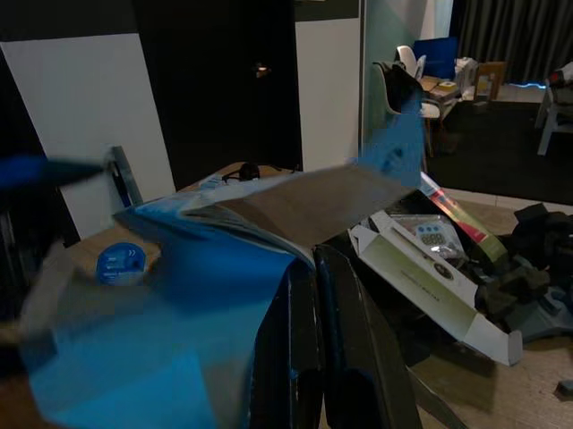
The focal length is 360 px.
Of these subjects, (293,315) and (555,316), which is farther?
(555,316)

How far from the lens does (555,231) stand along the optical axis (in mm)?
408

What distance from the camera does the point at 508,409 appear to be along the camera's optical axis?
0.30 meters

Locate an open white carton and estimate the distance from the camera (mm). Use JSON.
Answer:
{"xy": [429, 269], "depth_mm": 365}

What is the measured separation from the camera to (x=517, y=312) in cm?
36.7

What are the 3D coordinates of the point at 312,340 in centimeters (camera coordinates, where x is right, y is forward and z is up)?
(0.5, 7.0, -2.5)

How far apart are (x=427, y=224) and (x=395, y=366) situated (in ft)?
1.27

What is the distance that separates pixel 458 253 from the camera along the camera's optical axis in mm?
405

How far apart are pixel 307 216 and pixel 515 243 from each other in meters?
0.41

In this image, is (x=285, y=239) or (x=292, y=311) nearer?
(x=292, y=311)

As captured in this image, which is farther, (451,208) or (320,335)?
(451,208)

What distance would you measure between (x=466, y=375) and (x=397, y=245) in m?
0.13

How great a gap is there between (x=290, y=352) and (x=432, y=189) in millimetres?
448

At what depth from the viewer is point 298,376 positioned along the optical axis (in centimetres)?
6.4

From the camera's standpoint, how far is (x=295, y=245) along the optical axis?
100 millimetres

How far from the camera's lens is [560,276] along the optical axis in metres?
0.38

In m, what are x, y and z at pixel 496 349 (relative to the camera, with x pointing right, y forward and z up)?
(0.178, 0.304, -0.118)

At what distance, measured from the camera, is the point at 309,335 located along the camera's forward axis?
0.231 ft
